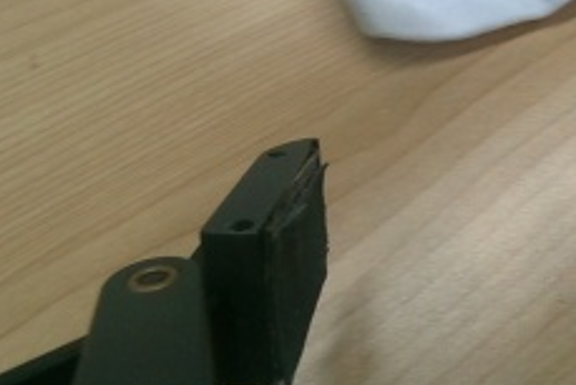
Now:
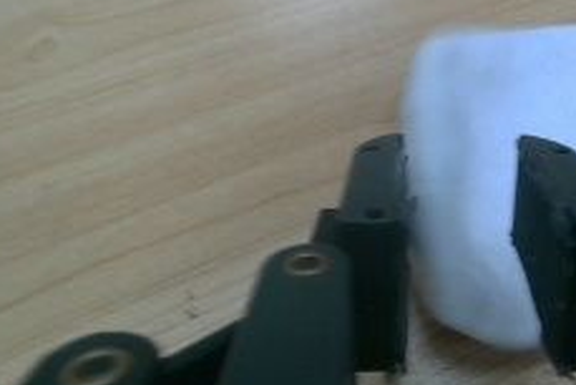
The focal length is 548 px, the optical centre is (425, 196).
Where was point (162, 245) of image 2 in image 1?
[13, 32]
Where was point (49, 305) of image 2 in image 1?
out of view
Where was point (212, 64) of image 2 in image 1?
out of view
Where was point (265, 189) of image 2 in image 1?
out of view
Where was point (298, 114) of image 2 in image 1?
out of view
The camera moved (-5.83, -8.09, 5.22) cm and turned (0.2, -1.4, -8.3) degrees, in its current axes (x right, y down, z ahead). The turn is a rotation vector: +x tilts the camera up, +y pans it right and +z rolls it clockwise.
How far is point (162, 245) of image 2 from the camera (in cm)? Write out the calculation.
Match in image 1: (13, 32)
Lens distortion: small
With the camera's turn undone = (13, 32) rotated by (-0.2, 1.4, 8.3) degrees = (61, -19)
Disparity in y = -19 - 245 = -264 px
Pixels from centre = -19 - 196 = -215 px
Depth = (focal length × move down - pixels from centre × move ahead) / disparity = (548 × (-8.09) - (-215) × 5.22) / (-264) = (-4433.32 - (-1122.3)) / (-264) = -3311.02 / (-264) = 12.5 cm
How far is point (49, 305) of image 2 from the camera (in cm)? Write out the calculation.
Match in image 1: out of view, so can't triangulate
Estimated depth ≈ 11.6 cm
